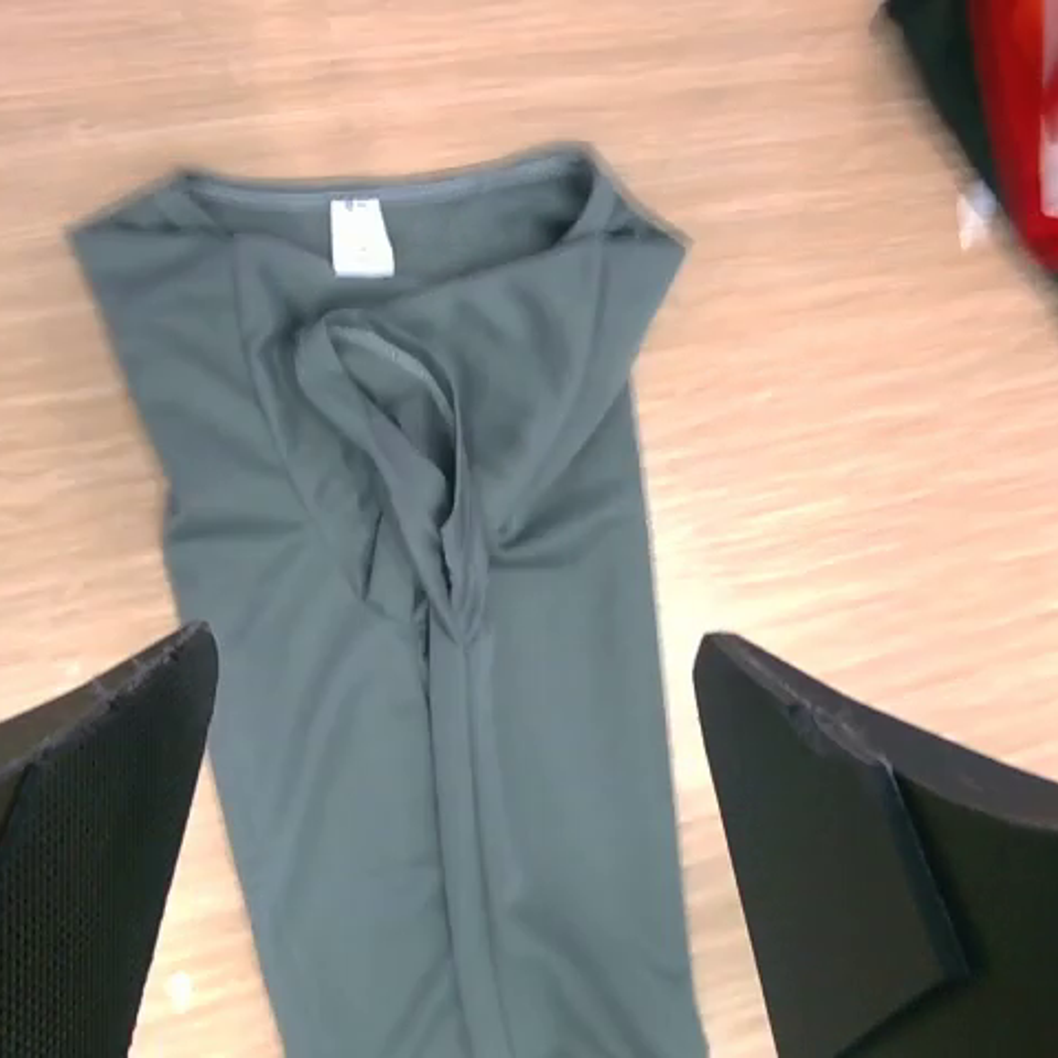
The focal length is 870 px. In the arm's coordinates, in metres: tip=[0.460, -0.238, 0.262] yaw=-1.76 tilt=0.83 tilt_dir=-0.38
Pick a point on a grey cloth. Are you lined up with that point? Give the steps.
Grey cloth: pixel (400, 457)
Where the gripper would land if lowered vertically: (359, 543)
Offset right in the image: about 0.016 m
Offset up in the image: about 0.037 m
Image right, in the arm's axes = (cos(yaw), sin(yaw)) = (cos(-1.76), sin(-1.76)) = (-0.188, -0.982)
Image up, in the arm's axes = (-sin(yaw), cos(yaw)) = (0.982, -0.188)
Move = offset right * image right + offset up * image up = 0.016 * (-0.188, -0.982) + 0.037 * (0.982, -0.188) = (0.033, -0.023) m
New position = tip + move = (0.460, -0.238) + (0.033, -0.023) = (0.493, -0.261) m
Distance to move = sqrt(0.033^2 + (-0.023)^2) = 0.040 m
Lined up (within 0.02 m)? 0.040 >= 0.02, so no
